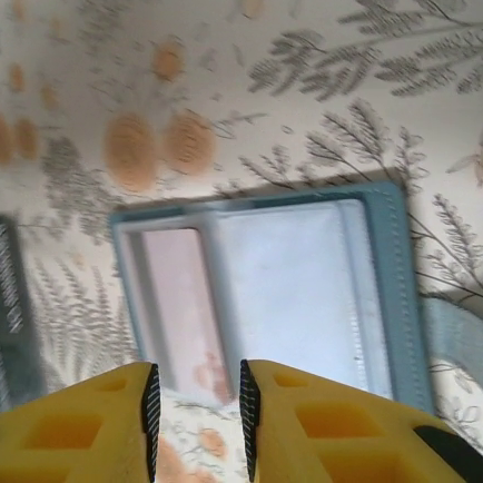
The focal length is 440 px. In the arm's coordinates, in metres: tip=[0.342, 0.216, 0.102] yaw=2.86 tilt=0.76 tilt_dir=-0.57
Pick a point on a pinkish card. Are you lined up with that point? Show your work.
Pinkish card: pixel (175, 283)
Going straight down, the gripper lands at: (359, 269)
Gap right in the image ≈ -0.084 m
Gap up in the image ≈ -0.025 m
Image right, in the arm's axes = (cos(yaw), sin(yaw)) = (cos(2.86), sin(2.86)) = (-0.961, 0.278)
Image up, in the arm's axes = (-sin(yaw), cos(yaw)) = (-0.278, -0.961)
Move = gap right * image right + gap up * image up = -0.084 * (-0.961, 0.278) + (-0.025) * (-0.278, -0.961) = (0.088, 0.001) m
Goal = tip + move = (0.342, 0.216) + (0.088, 0.001) = (0.430, 0.217) m
Length of the move = sqrt(0.088^2 + 0.001^2) = 0.088 m
Lined up (within 0.02 m)? 0.088 >= 0.02, so no
